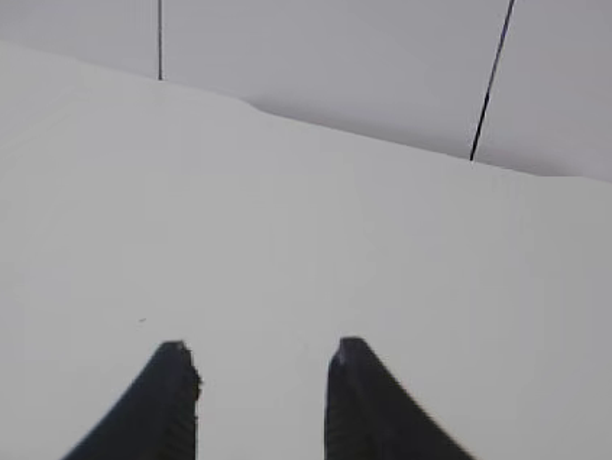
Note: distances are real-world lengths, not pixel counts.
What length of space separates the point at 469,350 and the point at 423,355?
0.120ft

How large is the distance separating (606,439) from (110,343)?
334mm

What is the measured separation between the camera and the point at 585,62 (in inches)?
29.24

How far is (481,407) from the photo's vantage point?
486 mm

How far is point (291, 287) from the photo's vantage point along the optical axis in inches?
22.66

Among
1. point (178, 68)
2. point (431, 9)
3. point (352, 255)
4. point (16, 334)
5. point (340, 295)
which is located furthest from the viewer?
point (178, 68)

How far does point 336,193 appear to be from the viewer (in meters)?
0.714

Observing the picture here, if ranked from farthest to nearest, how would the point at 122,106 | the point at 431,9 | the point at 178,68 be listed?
the point at 178,68, the point at 122,106, the point at 431,9

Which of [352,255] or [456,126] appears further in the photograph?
[456,126]

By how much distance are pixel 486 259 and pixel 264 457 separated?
300 mm

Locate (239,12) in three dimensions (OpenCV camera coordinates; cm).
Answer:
(-8.0, -26.2, 84.6)

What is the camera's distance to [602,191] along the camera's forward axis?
30.21 inches

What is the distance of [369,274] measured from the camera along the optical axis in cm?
60.2

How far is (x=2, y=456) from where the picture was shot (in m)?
0.408

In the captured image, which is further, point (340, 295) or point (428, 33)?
point (428, 33)

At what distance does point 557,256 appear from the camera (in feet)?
2.145

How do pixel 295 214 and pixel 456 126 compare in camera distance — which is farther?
pixel 456 126

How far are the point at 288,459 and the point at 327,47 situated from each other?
1.747 ft

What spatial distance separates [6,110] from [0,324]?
1.268 ft

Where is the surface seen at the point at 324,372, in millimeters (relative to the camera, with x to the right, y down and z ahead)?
(13, 99, 497)

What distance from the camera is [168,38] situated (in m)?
0.898

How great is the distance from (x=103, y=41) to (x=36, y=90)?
0.127 meters

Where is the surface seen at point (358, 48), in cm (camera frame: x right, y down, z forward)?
(6.0, -20.9, 81.7)
